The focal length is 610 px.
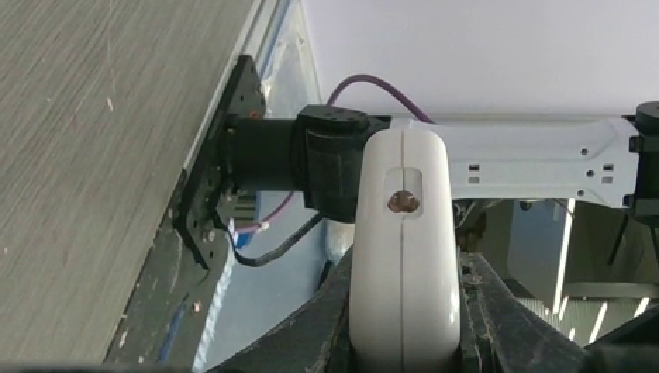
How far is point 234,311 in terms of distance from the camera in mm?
577

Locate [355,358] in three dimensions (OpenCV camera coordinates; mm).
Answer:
(4, 26, 94)

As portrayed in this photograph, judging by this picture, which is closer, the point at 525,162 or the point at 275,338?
the point at 275,338

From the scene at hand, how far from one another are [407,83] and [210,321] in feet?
1.518

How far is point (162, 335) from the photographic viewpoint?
446 mm

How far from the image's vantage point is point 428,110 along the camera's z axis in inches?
34.55

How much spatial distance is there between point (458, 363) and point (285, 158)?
0.429 meters

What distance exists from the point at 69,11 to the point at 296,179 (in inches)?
8.85

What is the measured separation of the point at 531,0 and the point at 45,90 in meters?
0.579

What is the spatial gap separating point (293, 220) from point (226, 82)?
224mm

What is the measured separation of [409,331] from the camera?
0.089 m

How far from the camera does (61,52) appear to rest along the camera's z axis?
1.103ft

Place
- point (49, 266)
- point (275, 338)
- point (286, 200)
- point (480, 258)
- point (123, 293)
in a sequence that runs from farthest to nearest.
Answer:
point (286, 200)
point (123, 293)
point (49, 266)
point (480, 258)
point (275, 338)

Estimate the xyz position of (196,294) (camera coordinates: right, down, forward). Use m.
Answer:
(-0.100, 0.084, 0.496)

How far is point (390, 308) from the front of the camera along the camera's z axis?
90 mm

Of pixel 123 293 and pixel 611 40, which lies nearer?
pixel 123 293

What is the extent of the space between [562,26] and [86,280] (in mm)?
624

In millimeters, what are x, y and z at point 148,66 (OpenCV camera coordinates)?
(-116, -79, 422)

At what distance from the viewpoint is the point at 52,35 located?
33.0 centimetres

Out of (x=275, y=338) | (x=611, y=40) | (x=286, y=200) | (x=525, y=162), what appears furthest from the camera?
(x=611, y=40)

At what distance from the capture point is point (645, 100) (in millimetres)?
797

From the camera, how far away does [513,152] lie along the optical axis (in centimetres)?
45.6

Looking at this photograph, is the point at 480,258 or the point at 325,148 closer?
the point at 480,258
